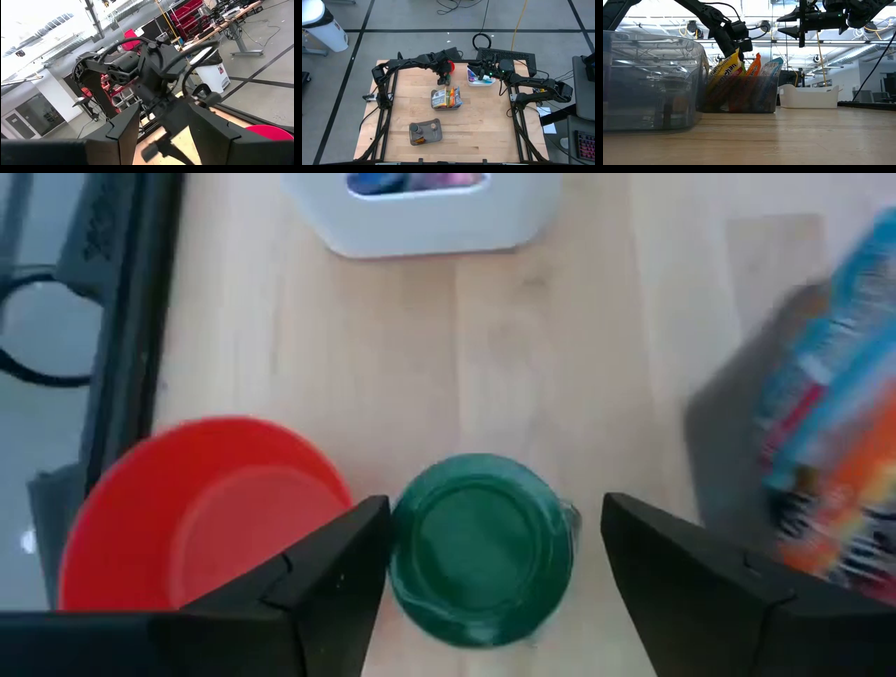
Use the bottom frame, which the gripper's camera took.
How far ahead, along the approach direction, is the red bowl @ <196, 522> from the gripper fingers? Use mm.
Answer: ~77 millimetres
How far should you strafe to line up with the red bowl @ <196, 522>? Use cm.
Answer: left: 12.4 centimetres
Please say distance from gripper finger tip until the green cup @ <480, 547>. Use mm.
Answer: ~14 millimetres
